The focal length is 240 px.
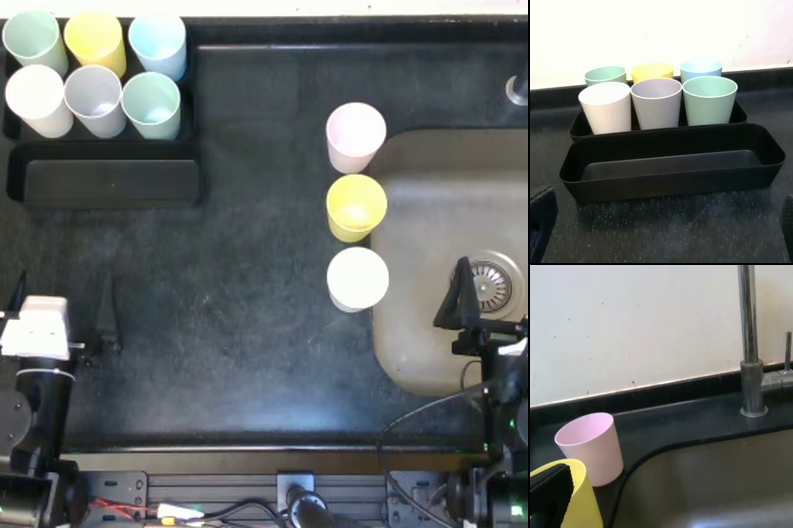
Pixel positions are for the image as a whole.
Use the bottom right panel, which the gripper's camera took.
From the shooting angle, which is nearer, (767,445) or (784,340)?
(767,445)

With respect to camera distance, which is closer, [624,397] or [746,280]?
[746,280]

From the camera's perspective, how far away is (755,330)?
362 millimetres

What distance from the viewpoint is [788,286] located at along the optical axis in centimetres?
41.2

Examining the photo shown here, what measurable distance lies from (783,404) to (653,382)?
10.03 inches

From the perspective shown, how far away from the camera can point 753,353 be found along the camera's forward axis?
1.219 feet

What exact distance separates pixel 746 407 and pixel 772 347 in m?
0.152

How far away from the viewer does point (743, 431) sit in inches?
14.01

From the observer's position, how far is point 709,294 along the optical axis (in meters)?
0.426

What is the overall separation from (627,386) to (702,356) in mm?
167

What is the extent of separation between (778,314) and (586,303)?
1.165ft

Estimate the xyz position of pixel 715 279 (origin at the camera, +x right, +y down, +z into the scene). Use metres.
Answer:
(0.097, -0.207, 0.415)

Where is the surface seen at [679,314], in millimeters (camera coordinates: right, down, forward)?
(36, -151, 443)

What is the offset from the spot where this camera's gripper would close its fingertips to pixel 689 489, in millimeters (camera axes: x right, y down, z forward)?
(36, 123, 294)

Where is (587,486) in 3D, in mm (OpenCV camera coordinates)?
(-71, 87, 238)

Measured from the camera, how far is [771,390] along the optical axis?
38.2 centimetres

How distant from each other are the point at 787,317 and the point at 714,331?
14.2 centimetres

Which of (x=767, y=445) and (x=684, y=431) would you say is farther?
(x=684, y=431)

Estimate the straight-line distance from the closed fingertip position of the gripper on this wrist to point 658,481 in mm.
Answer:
291

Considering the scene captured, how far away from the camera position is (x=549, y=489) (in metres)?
0.086

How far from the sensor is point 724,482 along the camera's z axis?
38.2cm

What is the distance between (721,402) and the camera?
1.489 feet

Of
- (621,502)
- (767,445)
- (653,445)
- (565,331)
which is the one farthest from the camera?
(565,331)

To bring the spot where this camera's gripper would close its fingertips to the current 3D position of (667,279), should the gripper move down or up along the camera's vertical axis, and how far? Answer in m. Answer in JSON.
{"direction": "up", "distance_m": 0.237}

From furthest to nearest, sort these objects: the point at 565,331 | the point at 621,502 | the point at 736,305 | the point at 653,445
the point at 565,331 > the point at 736,305 > the point at 653,445 > the point at 621,502

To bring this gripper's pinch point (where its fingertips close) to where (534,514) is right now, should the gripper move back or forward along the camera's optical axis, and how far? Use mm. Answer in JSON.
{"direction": "back", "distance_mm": 18}

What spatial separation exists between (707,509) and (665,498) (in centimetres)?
7.4
